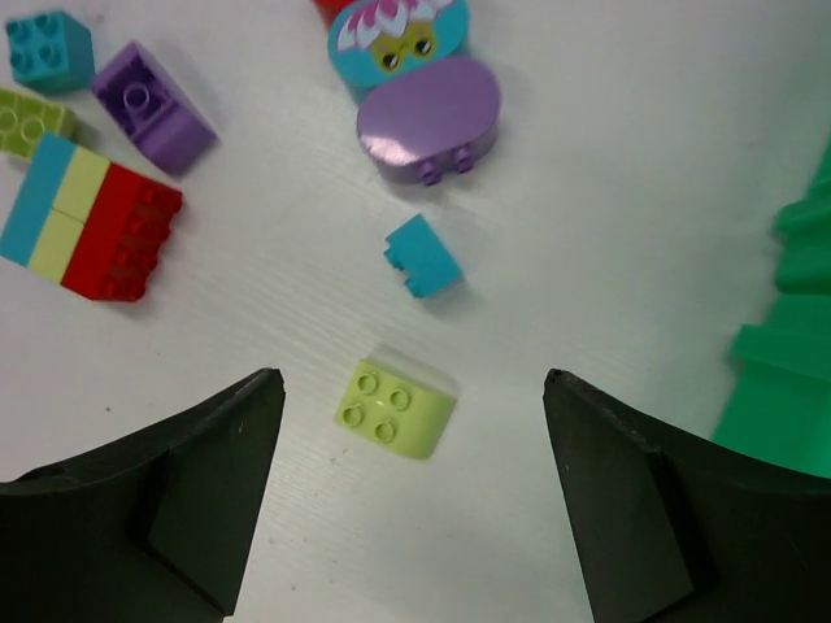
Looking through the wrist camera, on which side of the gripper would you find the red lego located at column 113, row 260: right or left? left
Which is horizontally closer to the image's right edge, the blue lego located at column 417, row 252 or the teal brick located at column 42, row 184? the blue lego
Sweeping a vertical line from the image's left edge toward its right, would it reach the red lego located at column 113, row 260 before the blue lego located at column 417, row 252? yes
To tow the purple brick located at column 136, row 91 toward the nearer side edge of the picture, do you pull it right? no
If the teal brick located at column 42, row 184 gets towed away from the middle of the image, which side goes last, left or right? right
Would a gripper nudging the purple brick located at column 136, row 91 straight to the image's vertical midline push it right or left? right
